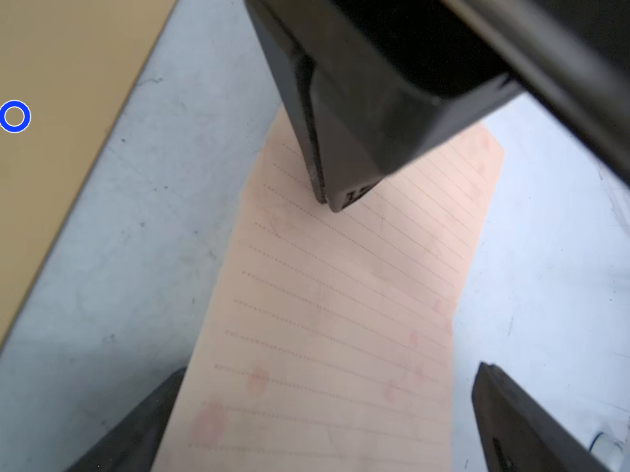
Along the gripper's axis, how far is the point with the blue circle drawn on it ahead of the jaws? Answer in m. About 0.010 meters.
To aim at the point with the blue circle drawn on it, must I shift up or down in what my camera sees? Up.
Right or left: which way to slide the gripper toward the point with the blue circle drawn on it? Left.
